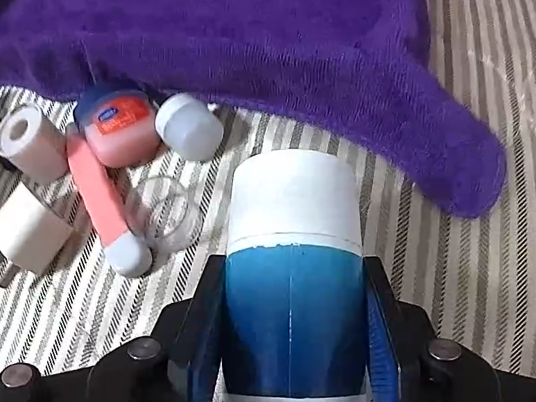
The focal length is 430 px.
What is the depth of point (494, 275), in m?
0.140
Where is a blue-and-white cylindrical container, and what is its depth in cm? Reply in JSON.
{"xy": [295, 299], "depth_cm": 9.0}
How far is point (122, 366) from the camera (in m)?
0.070
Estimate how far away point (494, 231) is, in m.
0.148
